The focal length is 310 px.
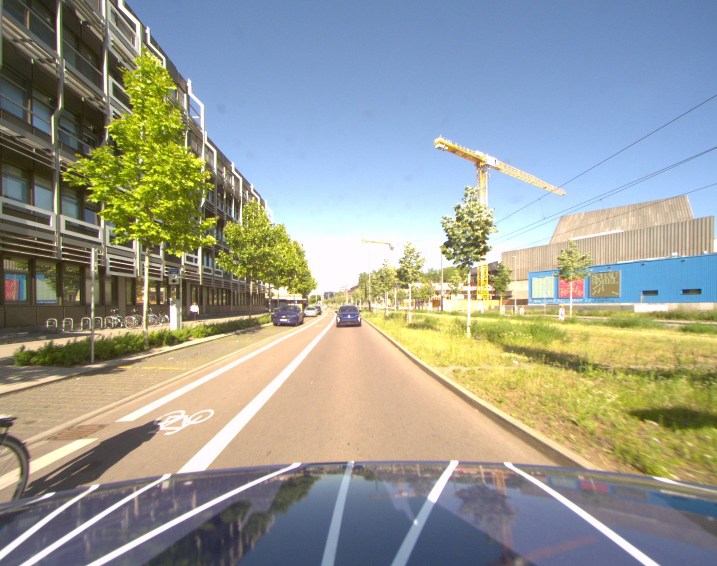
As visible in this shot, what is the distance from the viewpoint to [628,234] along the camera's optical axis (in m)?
68.4

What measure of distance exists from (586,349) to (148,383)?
12.5 metres

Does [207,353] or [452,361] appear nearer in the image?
[452,361]

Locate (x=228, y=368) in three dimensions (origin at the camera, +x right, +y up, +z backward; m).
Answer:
(-3.70, -2.43, -8.43)

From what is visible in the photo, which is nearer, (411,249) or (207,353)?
(207,353)

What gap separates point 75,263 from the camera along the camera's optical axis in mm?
14419

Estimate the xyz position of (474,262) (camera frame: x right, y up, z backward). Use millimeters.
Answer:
(4326, 741, -11674)

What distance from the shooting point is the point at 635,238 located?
67.2 m

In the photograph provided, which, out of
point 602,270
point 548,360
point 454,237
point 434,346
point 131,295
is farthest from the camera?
point 602,270

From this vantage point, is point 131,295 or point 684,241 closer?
point 131,295

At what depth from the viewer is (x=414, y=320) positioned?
74.0 feet

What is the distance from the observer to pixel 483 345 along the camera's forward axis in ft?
34.6

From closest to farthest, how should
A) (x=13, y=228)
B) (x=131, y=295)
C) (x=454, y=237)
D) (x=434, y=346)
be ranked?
(x=434, y=346) → (x=454, y=237) → (x=13, y=228) → (x=131, y=295)

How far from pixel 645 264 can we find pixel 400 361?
2380 inches

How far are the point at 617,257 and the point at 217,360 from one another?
86.5m

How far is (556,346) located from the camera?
33.7 ft

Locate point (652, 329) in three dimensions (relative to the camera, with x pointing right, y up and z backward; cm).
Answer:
(1414, -225, -1495)

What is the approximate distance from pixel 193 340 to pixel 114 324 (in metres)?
6.61

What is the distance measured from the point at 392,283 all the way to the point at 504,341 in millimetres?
21509

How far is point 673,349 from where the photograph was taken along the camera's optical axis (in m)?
9.23

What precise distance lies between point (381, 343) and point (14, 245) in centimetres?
1616

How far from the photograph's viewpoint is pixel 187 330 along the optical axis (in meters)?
14.4

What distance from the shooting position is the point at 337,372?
7584 mm
